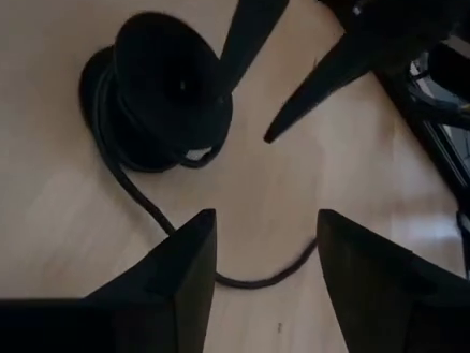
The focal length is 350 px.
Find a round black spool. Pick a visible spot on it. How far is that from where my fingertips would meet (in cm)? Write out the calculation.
Where the fingertips would meet: at (266, 223), depth ≈ 11.0 cm
Round black spool: at (157, 109), depth ≈ 15.2 cm
Forward = object depth − fingertip depth = 15.2 − 11.0 = 4.2 cm
Right of the fingertips ≈ -4.4 cm
Down from the fingertips ≈ -4.2 cm
Total distance = √(forward² + right² + down²) = √(4.2² + (-4.4)² + (-4.2)²) = 7.4 cm
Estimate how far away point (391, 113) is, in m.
0.455
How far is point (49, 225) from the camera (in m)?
0.134
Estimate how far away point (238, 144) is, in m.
0.225
